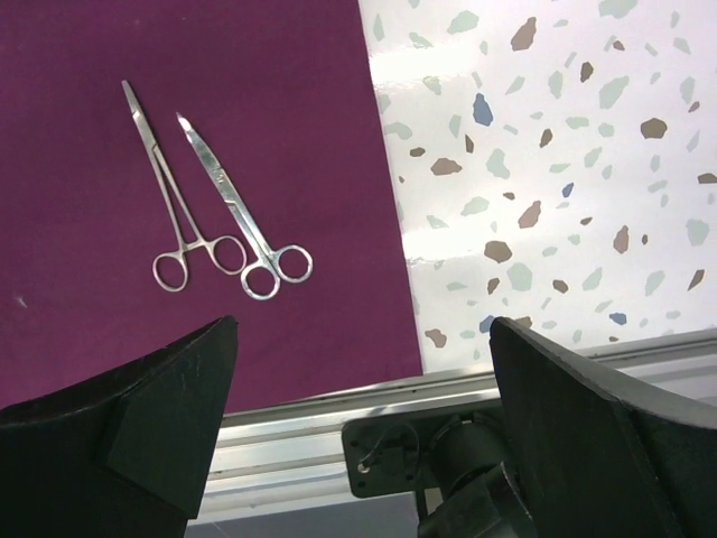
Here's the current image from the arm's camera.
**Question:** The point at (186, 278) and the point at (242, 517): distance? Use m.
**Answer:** 0.215

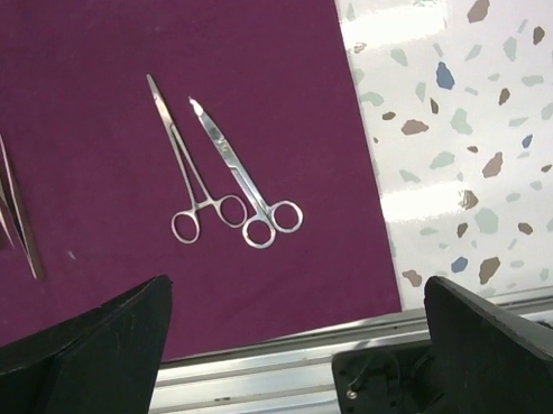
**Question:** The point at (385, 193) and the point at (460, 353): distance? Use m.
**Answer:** 0.262

